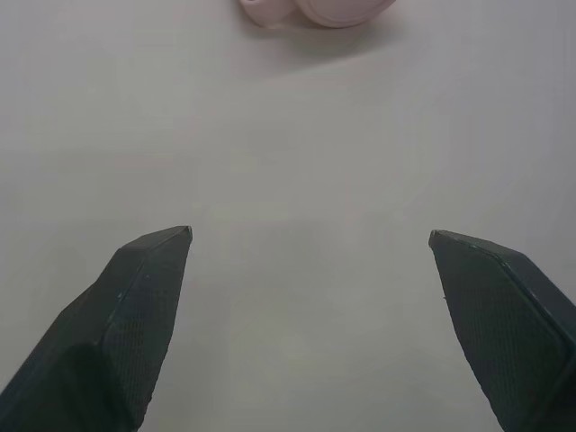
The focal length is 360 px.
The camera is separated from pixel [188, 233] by 0.097 m.
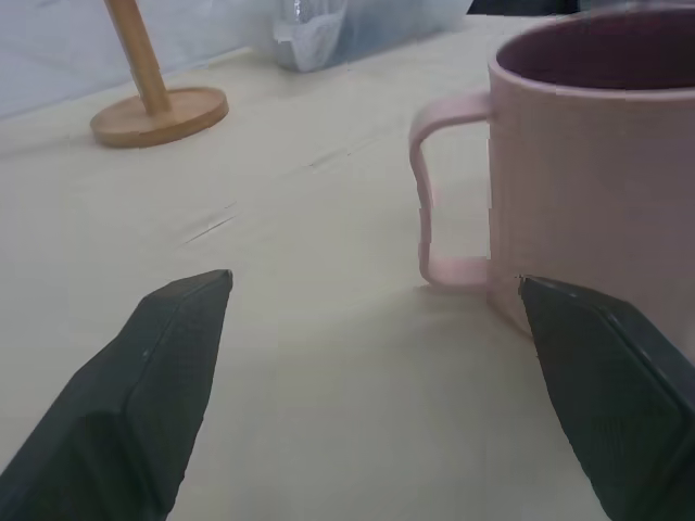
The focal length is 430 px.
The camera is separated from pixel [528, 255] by 0.138 m.
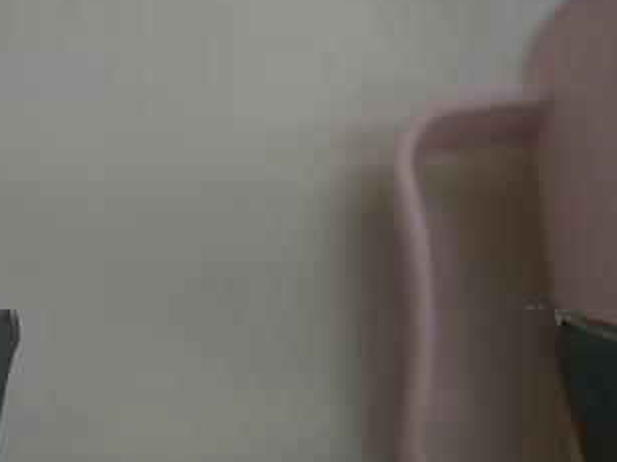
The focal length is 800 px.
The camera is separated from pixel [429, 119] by 0.153 m.
